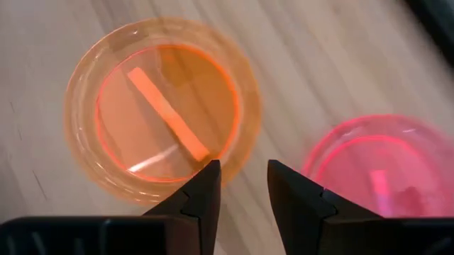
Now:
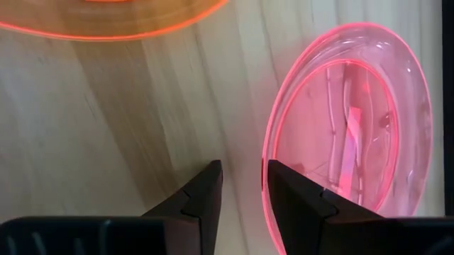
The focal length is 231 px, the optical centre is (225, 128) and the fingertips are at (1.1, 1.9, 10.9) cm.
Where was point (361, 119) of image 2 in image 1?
[387, 176]
